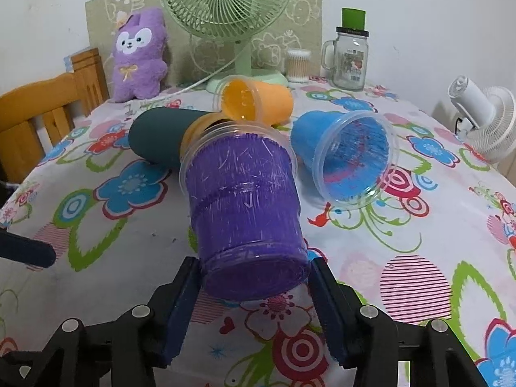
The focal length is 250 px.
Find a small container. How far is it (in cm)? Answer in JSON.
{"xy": [236, 174], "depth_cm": 11.9}
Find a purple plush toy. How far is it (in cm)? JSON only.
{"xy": [140, 68], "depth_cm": 43.5}
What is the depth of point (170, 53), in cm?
51.4
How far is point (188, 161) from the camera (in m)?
0.137
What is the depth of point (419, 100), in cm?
64.2
